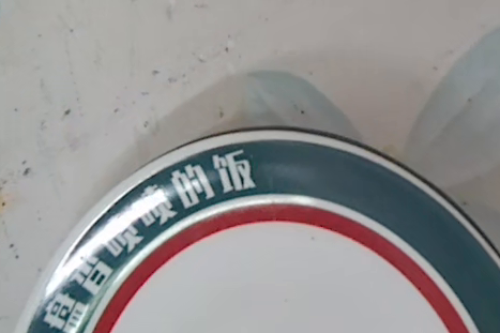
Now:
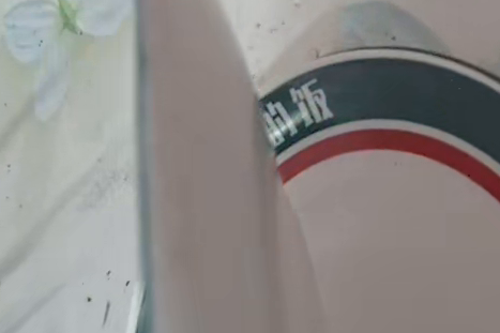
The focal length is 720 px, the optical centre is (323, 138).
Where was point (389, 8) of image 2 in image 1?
[298, 81]
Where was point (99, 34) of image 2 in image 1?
out of view
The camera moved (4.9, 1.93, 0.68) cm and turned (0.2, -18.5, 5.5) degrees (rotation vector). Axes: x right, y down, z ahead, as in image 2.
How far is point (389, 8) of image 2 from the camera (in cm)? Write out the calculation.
Same point in image 1: (298, 81)
Lens distortion: small, but non-square pixels can throw off triangulation
Estimated depth ≈ 23.5 cm
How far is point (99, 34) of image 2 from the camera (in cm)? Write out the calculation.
Same point in image 1: out of view, so can't triangulate
Estimated depth ≈ 34.2 cm
